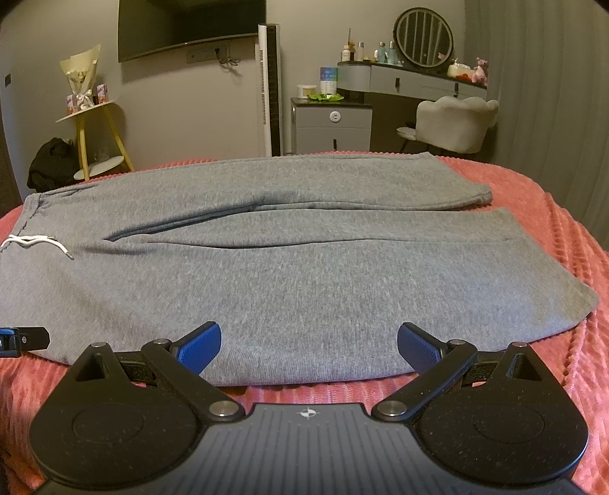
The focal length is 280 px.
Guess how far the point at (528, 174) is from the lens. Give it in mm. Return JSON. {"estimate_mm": 1076}
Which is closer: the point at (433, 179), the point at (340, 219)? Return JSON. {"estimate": "point at (340, 219)"}
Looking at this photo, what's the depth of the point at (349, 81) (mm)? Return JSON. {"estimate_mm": 1342}
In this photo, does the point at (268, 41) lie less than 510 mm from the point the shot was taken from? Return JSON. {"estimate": false}
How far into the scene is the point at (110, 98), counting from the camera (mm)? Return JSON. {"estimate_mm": 1465}
